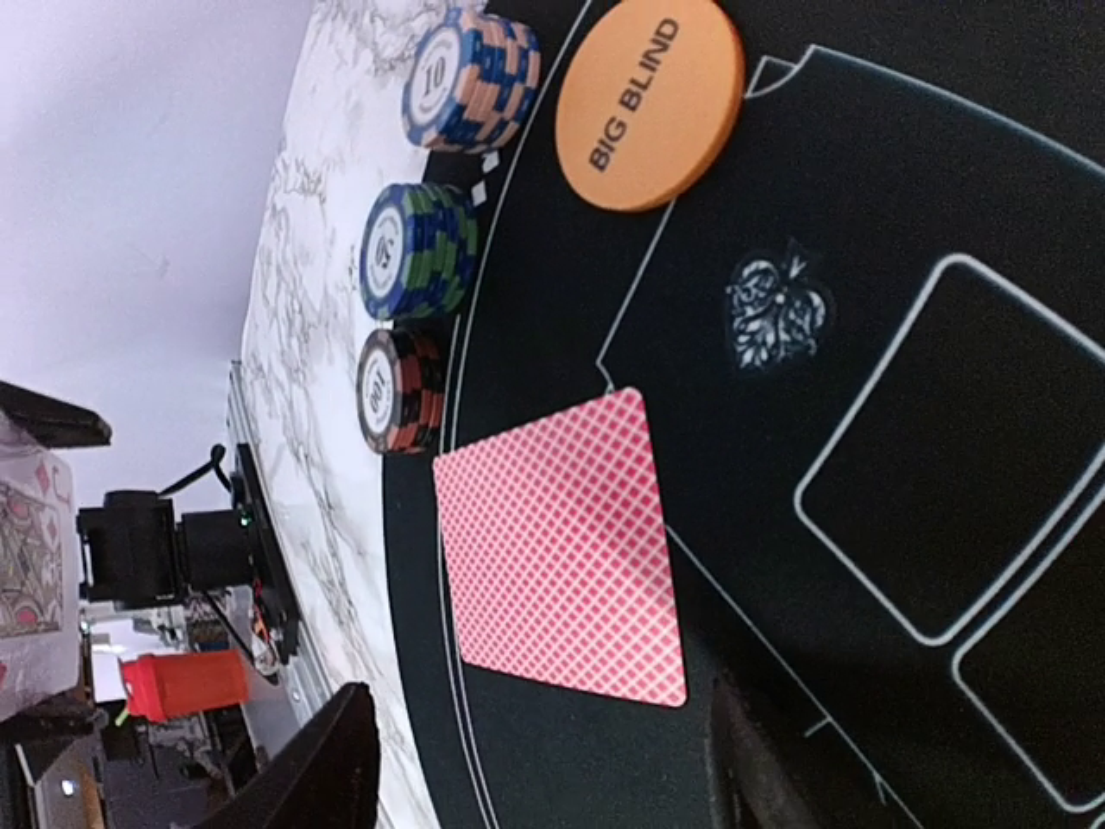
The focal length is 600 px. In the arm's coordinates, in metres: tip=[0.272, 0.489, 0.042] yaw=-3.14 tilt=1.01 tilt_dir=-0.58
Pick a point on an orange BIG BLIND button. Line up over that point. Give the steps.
Orange BIG BLIND button: pixel (653, 82)
Spot straight below the gripper: (651, 671)
Offset right in the image ~ 0.010 m
Offset up in the image ~ 0.115 m
Image right, in the arm's axes = (cos(yaw), sin(yaw)) = (cos(-3.14), sin(-3.14)) = (-1.000, -0.002)
Image up, in the arm's axes = (-sin(yaw), cos(yaw)) = (0.002, -1.000)
Move = offset right * image right + offset up * image up = 0.010 * (-1.000, -0.002) + 0.115 * (0.002, -1.000) = (-0.010, -0.115) m
Goal = tip + move = (0.272, 0.489) + (-0.010, -0.115) = (0.262, 0.374) m
Distance to move = sqrt((-0.010)**2 + (-0.115)**2) = 0.115 m
Already lined up (within 0.02 m)? 0.115 >= 0.02, so no
